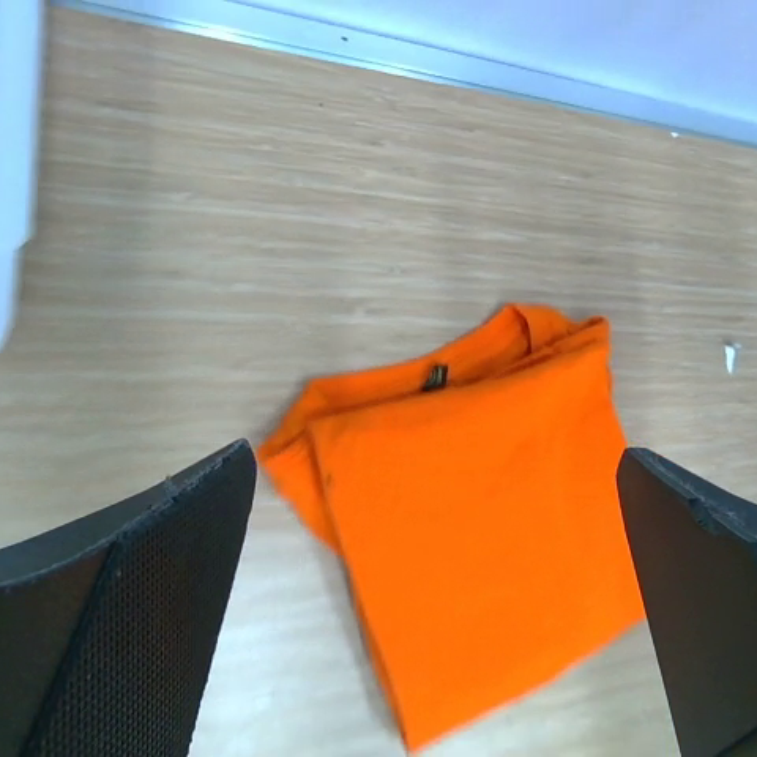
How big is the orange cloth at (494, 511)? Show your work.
Actual size ≈ 20.8 cm
Opposite edges: (417, 359), (571, 663)
Apparent size = √((571 - 417)² + (663 - 359)²) = 341 px
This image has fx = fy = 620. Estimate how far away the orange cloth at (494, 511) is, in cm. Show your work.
Depth = focal length × actual size / apparent size = 620 × 20.8 / 341 = 37.8 cm
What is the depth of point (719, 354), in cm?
50.0
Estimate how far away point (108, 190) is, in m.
0.33
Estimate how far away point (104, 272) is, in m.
0.33
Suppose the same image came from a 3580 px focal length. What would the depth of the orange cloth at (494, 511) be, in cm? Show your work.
Depth = focal length × actual size / apparent size = 3580 × 20.8 / 341 = 218.4 cm
